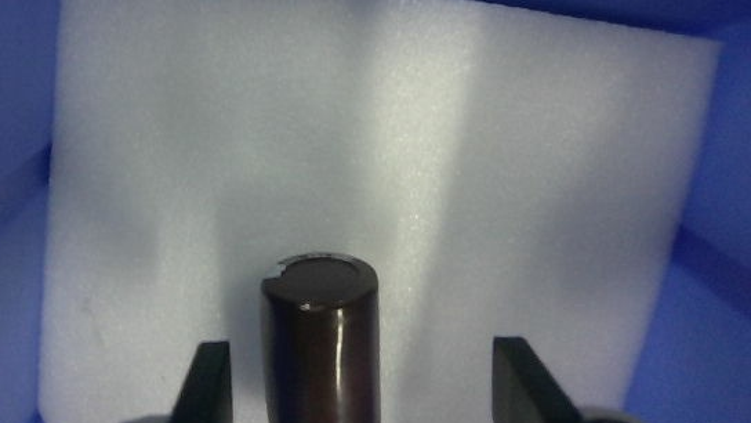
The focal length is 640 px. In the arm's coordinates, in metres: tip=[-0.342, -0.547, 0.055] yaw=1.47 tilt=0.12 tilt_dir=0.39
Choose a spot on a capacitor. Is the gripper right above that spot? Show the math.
Capacitor: pixel (319, 313)
Where the gripper would land: (359, 363)
Error right in the picture ≈ -0.010 m
Error up in the picture ≈ 0.015 m
Picture right, in the arm's axes = (cos(yaw), sin(yaw)) = (cos(1.47), sin(1.47)) = (0.101, 0.995)
Picture up, in the arm's axes = (-sin(yaw), cos(yaw)) = (-0.995, 0.101)
Move = error right × picture right + error up × picture up = -0.010 × (0.101, 0.995) + 0.015 × (-0.995, 0.101) = (-0.016, -0.008) m
Target = tip + move = (-0.342, -0.547) + (-0.016, -0.008) = (-0.358, -0.555) m
Length of the move = √((-0.016)² + (-0.008)²) = 0.018 m
Lined up (within 0.02 m)? 0.018 < 0.02, so yes
